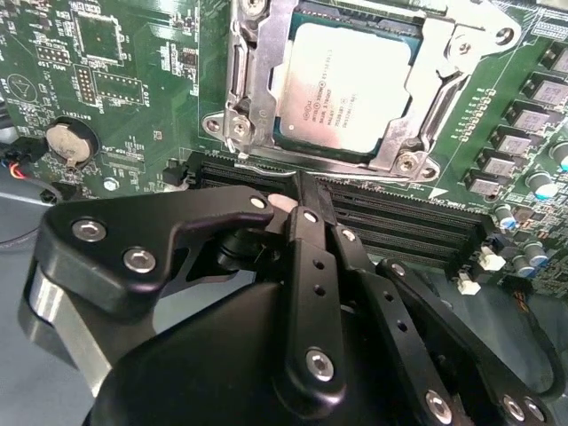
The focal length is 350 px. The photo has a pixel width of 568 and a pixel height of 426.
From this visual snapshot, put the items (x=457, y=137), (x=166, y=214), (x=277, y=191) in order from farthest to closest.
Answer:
(x=277, y=191), (x=457, y=137), (x=166, y=214)

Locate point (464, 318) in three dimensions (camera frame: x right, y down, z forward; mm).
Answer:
(94, 55, 180)

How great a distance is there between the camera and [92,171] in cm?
17.8

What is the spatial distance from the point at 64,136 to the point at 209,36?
8.4cm

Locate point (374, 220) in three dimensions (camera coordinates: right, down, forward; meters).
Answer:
(0.045, 0.005, 0.172)

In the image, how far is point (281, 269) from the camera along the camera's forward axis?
9.7 centimetres

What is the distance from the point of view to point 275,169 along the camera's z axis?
0.161 metres

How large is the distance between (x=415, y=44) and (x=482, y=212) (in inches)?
3.50

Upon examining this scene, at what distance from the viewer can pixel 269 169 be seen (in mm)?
161

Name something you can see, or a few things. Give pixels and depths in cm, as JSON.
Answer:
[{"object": "small flat square cpu", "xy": [348, 86], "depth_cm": 12.4}, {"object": "green motherboard", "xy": [123, 79], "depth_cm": 14.2}]

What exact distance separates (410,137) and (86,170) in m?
0.156

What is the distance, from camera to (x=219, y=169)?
16.0cm

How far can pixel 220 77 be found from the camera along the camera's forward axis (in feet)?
0.447

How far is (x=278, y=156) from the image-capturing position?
15.5 cm

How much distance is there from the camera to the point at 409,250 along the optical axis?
0.602ft

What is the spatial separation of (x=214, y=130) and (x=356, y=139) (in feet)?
0.200

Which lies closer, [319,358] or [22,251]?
[319,358]

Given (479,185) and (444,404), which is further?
(479,185)
